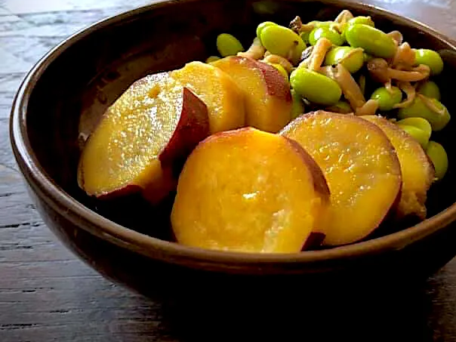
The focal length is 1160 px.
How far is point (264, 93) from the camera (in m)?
0.335
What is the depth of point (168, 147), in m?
0.310
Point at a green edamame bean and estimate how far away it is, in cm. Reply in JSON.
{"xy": [426, 113], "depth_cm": 35.1}
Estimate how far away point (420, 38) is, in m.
0.376
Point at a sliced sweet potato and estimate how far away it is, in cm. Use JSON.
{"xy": [248, 194], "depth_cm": 29.0}
